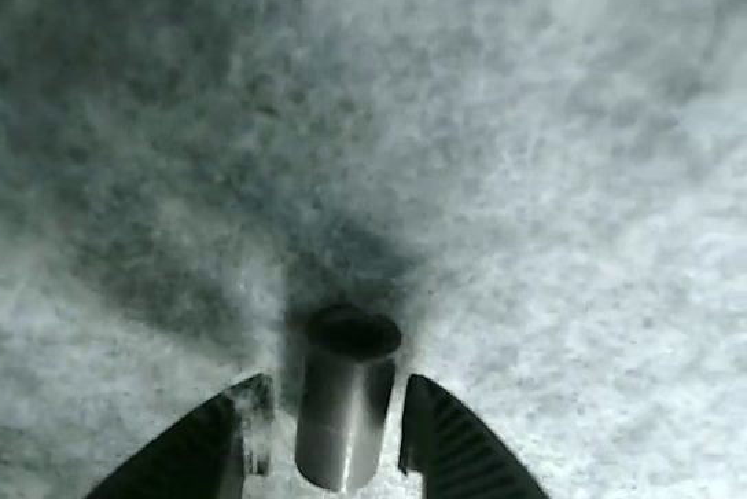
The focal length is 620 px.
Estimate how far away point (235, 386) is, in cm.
11.3
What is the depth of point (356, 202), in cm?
10.5
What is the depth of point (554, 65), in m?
0.093
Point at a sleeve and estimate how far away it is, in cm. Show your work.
Location: (345, 404)
Edges: (329, 489), (358, 308)
Size in pixels = sqrt((358 - 329)**2 + (489 - 308)**2) = 183 px
Physical size ~ 3.5 cm
Distance = focal length * physical size / size in pixels = 620 * 3.5 / 183 = 11.9 cm
